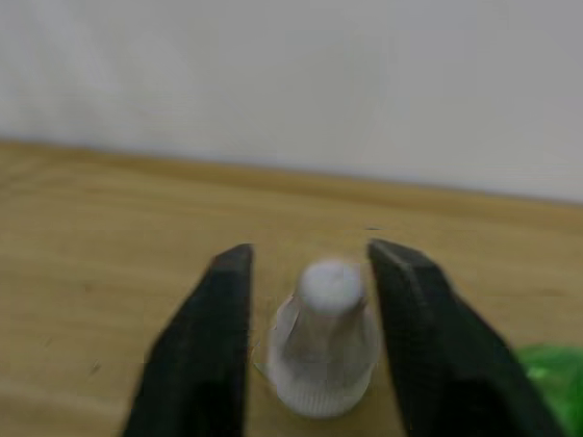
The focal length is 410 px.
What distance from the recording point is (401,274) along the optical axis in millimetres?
80

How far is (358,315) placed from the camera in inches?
3.69

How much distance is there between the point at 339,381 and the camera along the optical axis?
0.107 meters

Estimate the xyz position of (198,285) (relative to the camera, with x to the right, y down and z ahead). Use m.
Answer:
(-0.018, 0.013, 0.080)

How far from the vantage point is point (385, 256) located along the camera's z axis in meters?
0.088

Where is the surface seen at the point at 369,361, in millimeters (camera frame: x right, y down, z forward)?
(20, 37, 106)

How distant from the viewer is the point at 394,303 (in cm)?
8.0

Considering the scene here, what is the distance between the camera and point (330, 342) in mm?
101

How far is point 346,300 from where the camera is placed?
0.294 ft

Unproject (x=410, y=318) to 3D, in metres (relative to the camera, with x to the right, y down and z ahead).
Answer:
(0.021, 0.018, 0.073)

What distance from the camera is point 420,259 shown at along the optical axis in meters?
0.083

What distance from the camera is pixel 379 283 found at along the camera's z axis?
8.8cm
